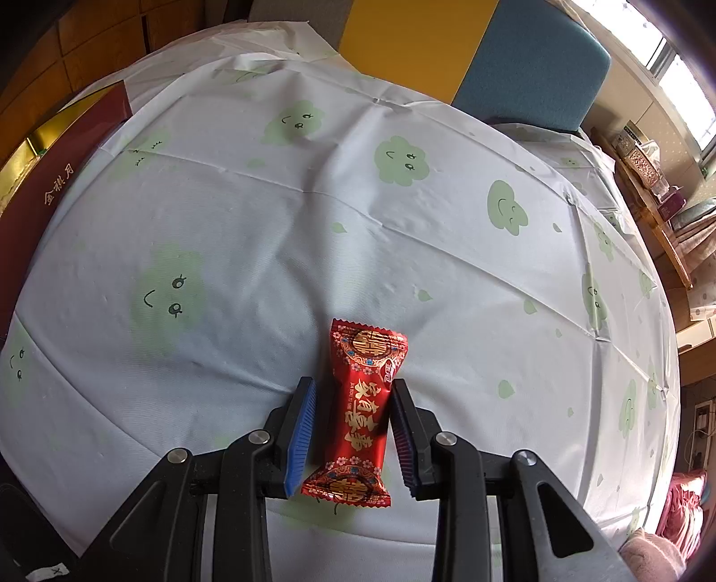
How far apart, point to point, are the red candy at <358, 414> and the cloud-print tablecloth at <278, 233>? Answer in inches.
4.0

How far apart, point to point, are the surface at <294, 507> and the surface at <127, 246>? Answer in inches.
6.6

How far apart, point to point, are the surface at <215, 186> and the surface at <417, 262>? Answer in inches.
5.3

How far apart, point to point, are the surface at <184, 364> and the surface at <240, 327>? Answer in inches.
1.3

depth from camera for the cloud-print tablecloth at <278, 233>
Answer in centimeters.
14.3

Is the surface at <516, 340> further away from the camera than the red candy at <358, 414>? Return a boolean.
True

